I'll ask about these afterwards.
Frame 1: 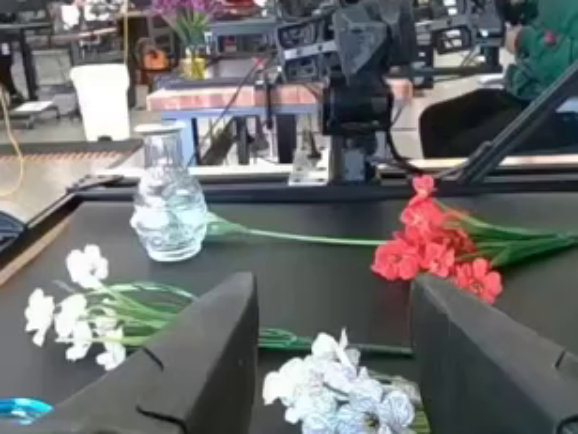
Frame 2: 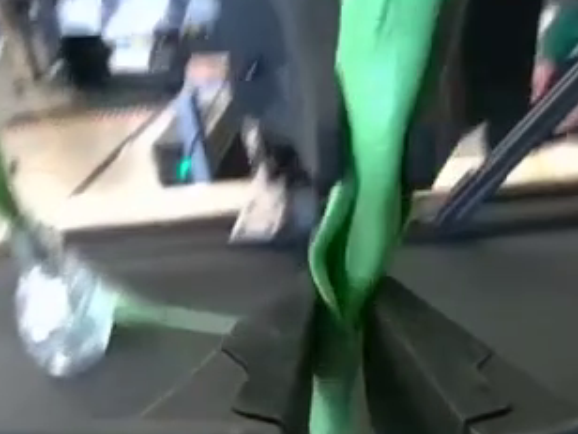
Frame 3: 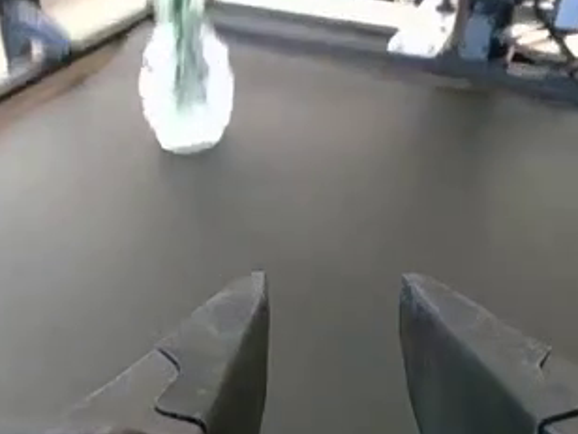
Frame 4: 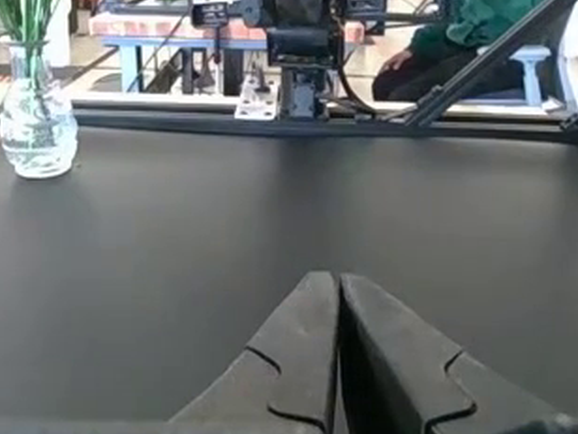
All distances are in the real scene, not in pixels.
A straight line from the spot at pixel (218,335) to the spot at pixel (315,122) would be 41.1 cm long.
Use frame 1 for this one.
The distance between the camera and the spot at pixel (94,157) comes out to 433.5 cm.
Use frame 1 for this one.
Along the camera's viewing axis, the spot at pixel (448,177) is 76.1 cm out.
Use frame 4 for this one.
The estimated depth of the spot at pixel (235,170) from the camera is 64.2 cm.
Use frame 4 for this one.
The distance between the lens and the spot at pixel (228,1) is 56.1 cm.
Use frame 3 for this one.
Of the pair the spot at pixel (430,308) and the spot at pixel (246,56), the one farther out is the spot at pixel (246,56).
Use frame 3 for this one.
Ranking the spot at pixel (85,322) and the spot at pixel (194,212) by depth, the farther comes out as the spot at pixel (194,212).
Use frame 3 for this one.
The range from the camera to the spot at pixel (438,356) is 8.5 cm.
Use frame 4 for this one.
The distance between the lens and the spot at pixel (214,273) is 45.7 cm.
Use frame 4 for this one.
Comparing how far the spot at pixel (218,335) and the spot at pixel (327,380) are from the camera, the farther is the spot at pixel (218,335).
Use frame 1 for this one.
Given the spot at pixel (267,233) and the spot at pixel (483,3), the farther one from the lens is the spot at pixel (267,233).
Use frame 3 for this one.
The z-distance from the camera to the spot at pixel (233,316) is 8.5 cm.
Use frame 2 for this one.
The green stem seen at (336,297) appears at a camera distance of 9.4 cm.
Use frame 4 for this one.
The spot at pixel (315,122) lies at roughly 74.5 cm from the camera.
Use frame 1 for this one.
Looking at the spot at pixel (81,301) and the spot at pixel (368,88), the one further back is the spot at pixel (368,88).
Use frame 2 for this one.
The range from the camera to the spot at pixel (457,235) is 59.1 cm.
